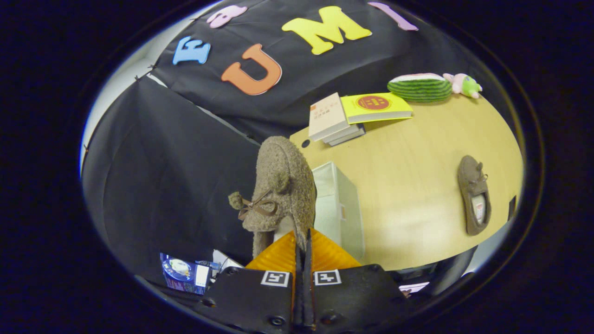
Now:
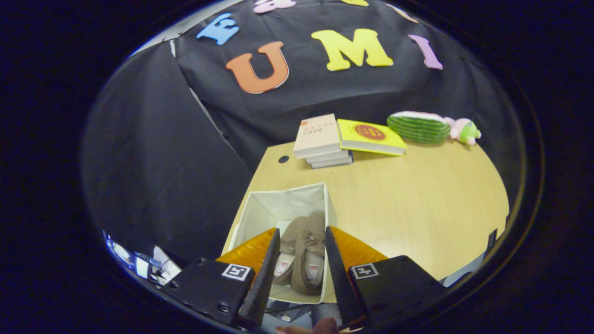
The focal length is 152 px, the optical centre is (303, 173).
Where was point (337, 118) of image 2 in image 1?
[340, 96]
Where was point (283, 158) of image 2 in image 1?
[305, 143]
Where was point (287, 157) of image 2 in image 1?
[308, 141]
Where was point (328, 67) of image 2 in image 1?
[314, 52]
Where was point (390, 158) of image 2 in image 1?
[399, 122]
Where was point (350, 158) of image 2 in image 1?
[362, 130]
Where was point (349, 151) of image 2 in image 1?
[358, 124]
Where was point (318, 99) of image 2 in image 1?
[317, 83]
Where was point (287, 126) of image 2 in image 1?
[301, 113]
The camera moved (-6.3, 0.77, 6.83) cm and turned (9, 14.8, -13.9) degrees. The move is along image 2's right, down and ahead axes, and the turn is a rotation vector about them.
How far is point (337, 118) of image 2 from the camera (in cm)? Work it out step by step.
Match in image 1: (340, 96)
Lens distortion: too large to triangulate
Depth ≈ 70.7 cm
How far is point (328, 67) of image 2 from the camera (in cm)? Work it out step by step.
Match in image 1: (314, 52)
Lens distortion: too large to triangulate
Depth ≈ 50.4 cm
